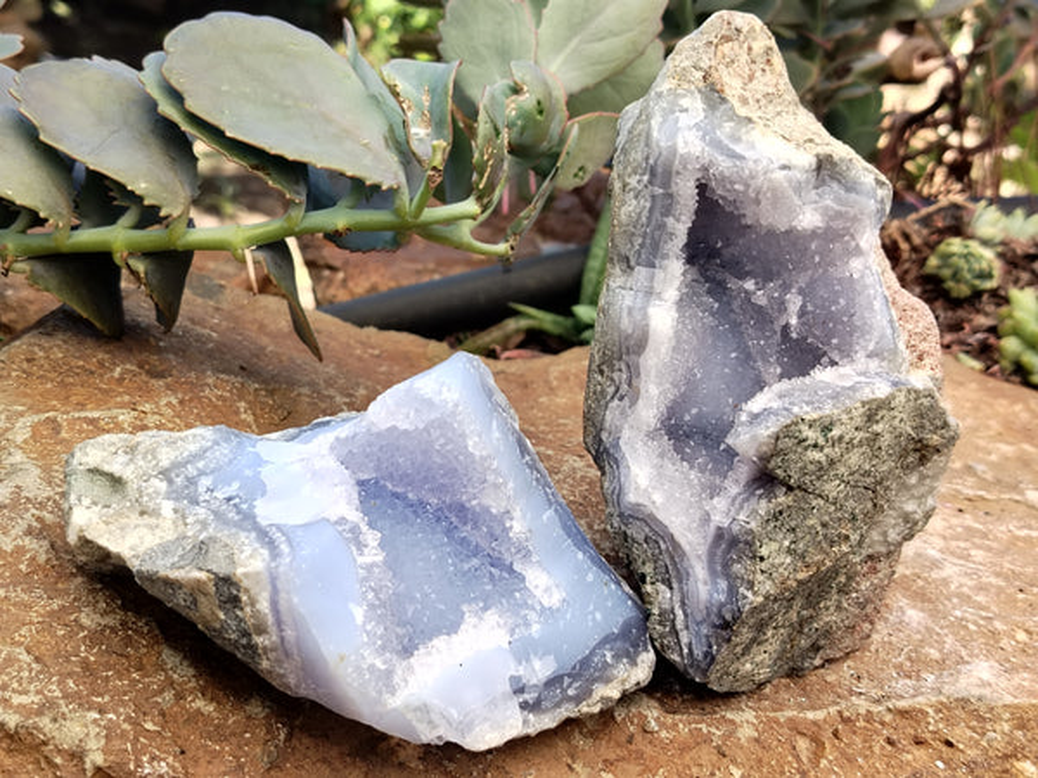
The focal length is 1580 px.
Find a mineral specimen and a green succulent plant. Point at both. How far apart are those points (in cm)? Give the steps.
Mineral specimen: pixel (756, 370), depth ≈ 30.3 cm
Green succulent plant: pixel (964, 267), depth ≈ 56.9 cm
Offset in the image plane ≈ 12.2 cm
Depth offset = 56.9 - 30.3 = 26.6 cm
Total distance = √(offset in the image plane² + depth offset²) = √(12.2² + 26.6²) = 29.3 cm
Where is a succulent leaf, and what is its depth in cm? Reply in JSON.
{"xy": [282, 94], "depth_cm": 34.3}
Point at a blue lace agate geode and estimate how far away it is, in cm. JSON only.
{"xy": [374, 562], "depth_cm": 28.8}
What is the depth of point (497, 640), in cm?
29.0
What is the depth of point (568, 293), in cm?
59.4
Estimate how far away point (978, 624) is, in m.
0.34
